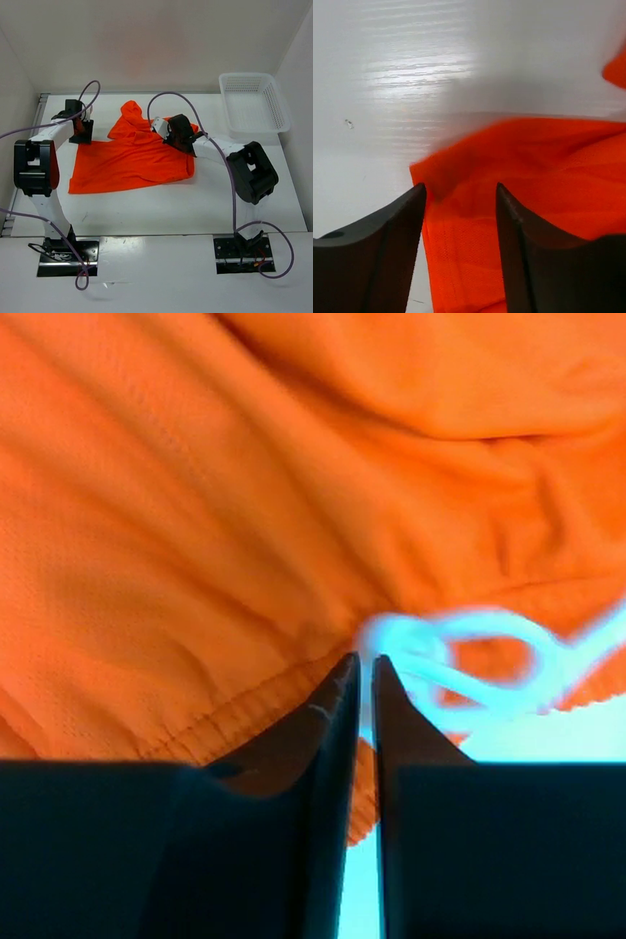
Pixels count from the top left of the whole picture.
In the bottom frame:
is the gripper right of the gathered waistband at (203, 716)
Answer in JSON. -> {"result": true}
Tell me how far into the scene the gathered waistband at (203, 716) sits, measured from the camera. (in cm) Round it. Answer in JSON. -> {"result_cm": 17}
